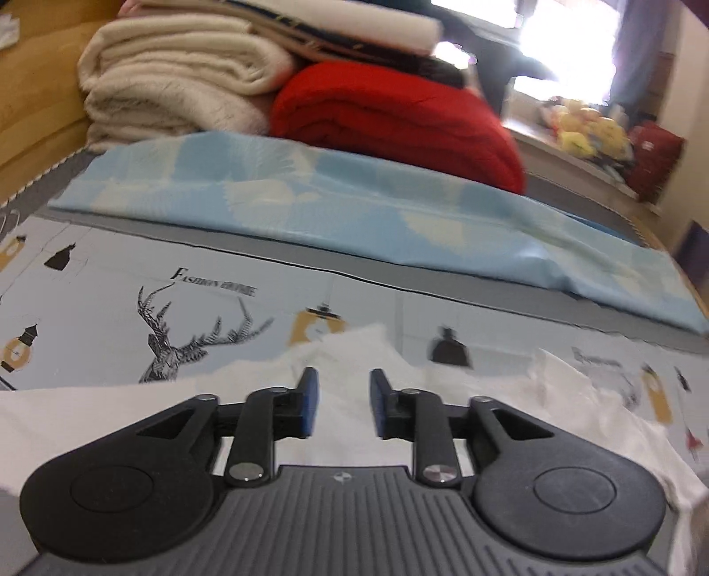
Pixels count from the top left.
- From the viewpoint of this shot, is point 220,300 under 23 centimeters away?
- no
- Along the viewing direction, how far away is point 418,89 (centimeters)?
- ~52.7 centimeters
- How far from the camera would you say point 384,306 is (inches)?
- ~16.7 inches
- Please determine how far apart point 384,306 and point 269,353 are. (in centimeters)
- ~16.2 centimeters
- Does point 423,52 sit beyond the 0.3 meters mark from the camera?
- yes
